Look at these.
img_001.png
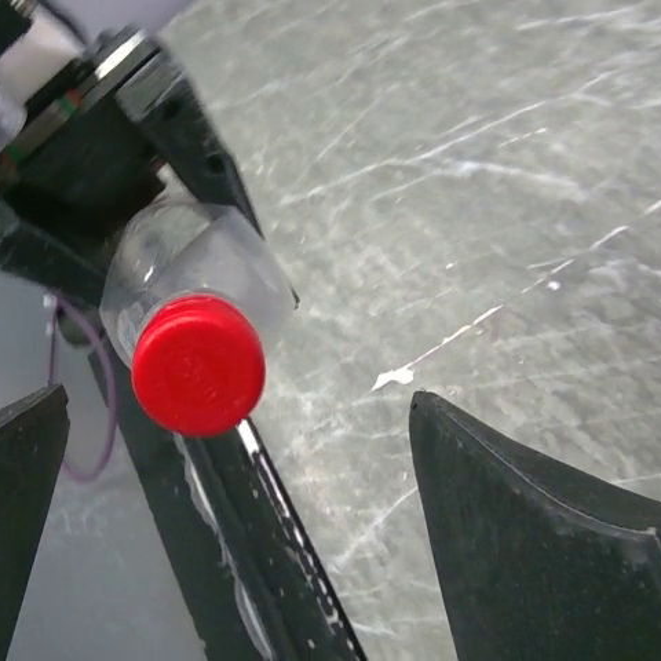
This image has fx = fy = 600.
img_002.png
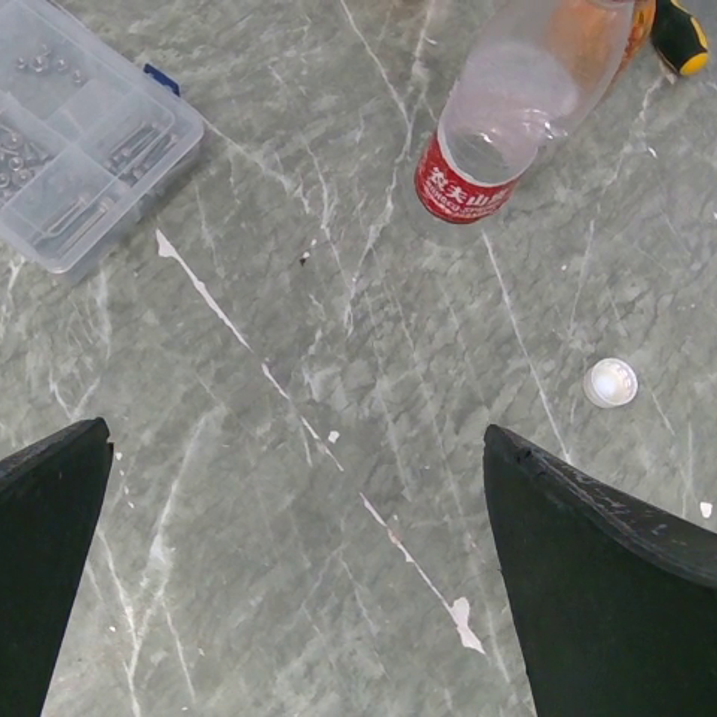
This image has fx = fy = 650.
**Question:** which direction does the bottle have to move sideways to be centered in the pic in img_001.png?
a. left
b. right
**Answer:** b. right

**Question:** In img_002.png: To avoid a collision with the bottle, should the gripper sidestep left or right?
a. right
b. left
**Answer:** b. left

